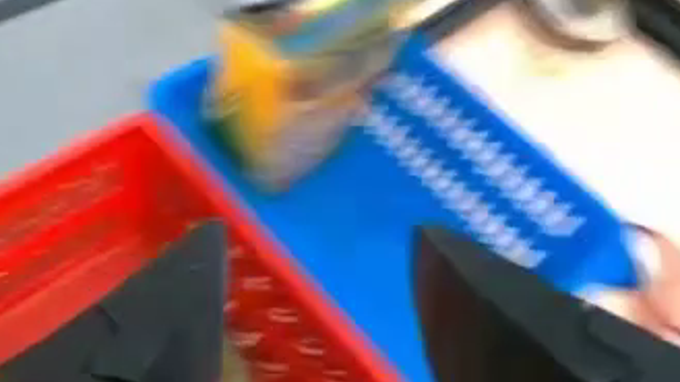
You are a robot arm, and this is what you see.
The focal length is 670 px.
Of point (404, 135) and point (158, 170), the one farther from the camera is point (404, 135).
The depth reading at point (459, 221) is 12.0 inches.
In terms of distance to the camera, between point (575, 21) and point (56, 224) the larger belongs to point (575, 21).
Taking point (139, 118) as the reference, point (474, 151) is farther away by 2.4 inches.
